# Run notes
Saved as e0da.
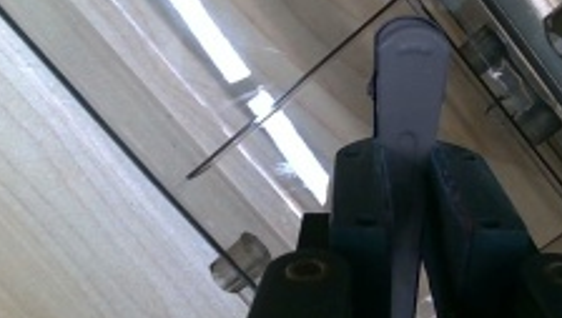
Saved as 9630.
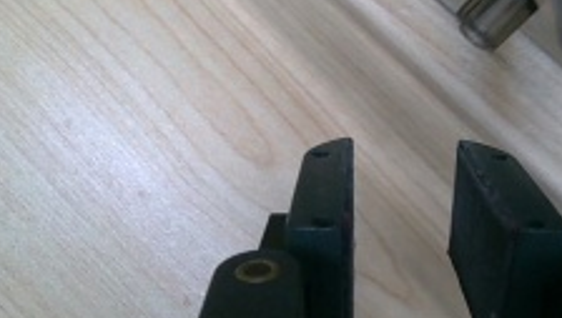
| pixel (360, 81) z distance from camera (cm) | 14 |
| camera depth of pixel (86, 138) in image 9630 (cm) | 15 |
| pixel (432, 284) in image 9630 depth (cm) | 13 |
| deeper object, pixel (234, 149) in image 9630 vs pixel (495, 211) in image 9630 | pixel (234, 149) in image 9630 |
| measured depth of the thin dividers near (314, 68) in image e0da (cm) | 17 |
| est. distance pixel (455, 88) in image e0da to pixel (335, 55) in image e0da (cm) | 4 |
